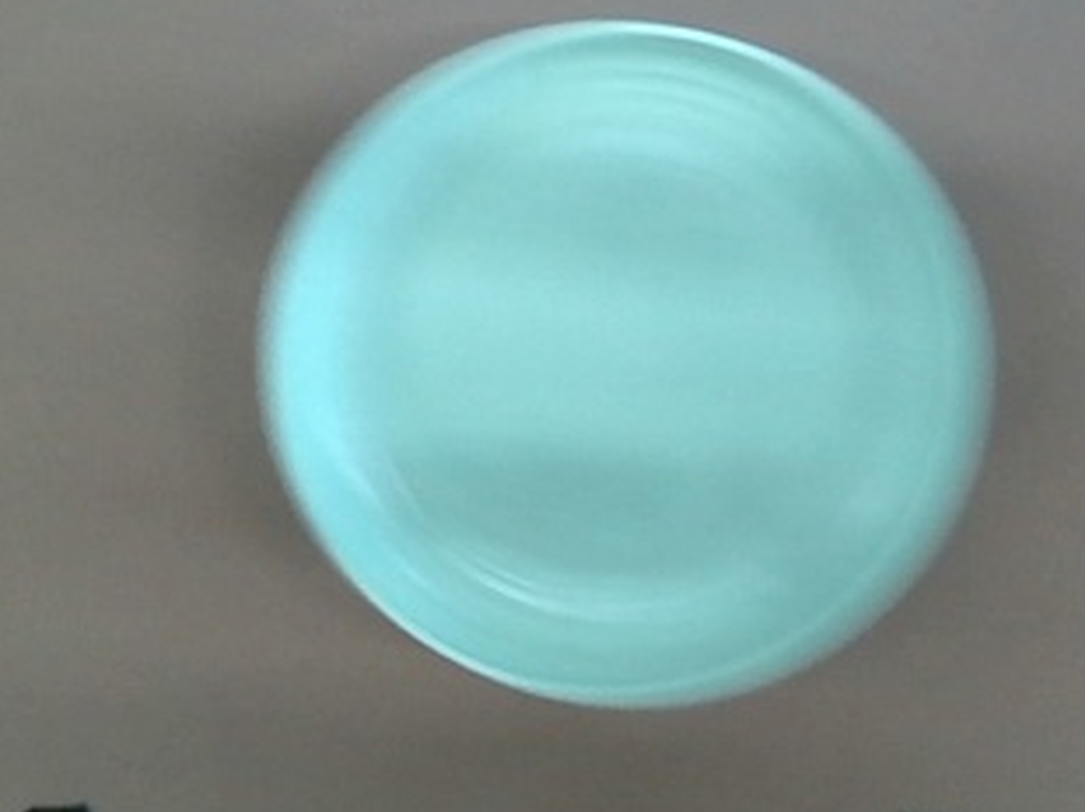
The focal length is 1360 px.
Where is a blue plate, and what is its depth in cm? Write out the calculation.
Position in the image: (628, 348)
Edge pixels: (301, 201), (945, 523)
Size in the image = √((945 − 301)² + (523 − 201)²) = 720 px
Actual size ≈ 20.5 cm
Distance from the camera = focal length × actual size / size in the image = 1360 × 20.5 / 720 = 38.7 cm
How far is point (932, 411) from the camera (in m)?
0.392
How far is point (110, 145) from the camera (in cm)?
39.2
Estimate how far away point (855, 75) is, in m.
0.383
